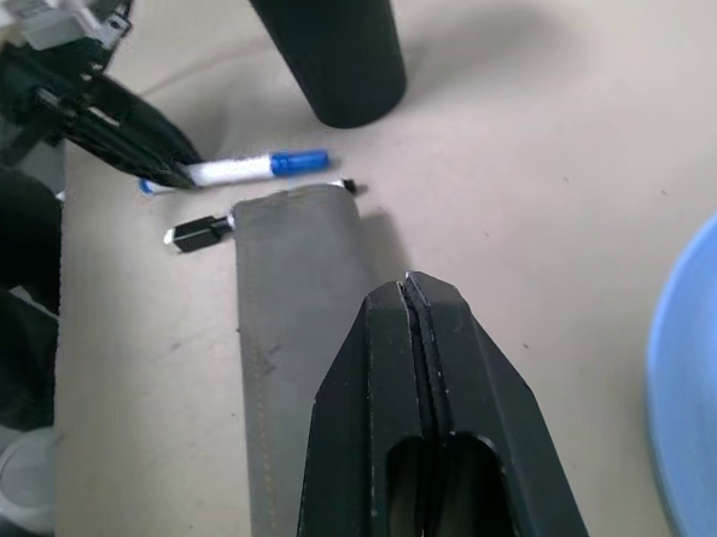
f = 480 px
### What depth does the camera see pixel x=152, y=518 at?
roughly 19.1 cm

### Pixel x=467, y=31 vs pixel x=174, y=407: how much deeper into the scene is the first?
roughly 7.9 cm

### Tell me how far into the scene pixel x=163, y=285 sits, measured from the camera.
roughly 26.1 cm

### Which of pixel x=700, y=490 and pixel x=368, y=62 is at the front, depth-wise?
pixel x=700, y=490

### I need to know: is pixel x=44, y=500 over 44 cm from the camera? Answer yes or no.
no

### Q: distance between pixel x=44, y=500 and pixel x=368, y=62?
roughly 36.6 cm

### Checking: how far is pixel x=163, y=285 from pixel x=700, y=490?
roughly 24.4 cm

